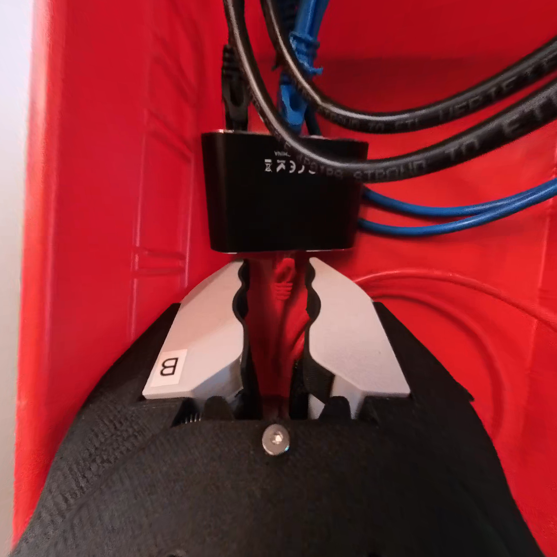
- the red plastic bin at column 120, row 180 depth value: 2.7 inches
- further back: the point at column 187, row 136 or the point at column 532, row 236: The point at column 532, row 236
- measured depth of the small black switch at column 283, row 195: 4.1 inches
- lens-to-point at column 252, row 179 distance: 4.0 inches
